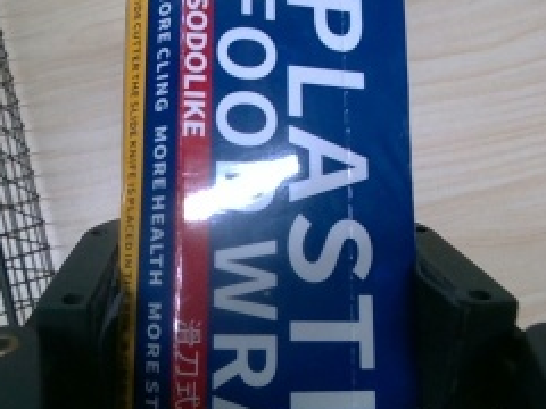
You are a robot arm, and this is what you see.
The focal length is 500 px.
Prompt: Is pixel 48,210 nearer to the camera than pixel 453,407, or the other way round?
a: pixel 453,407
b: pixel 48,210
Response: a

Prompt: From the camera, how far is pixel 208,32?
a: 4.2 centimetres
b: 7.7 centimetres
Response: b

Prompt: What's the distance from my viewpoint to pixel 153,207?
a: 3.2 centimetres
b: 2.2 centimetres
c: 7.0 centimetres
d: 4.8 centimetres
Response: c

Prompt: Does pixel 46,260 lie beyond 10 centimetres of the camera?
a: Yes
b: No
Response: a

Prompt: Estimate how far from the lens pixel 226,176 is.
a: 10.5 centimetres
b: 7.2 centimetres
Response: b

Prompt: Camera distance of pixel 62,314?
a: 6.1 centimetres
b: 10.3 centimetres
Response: a

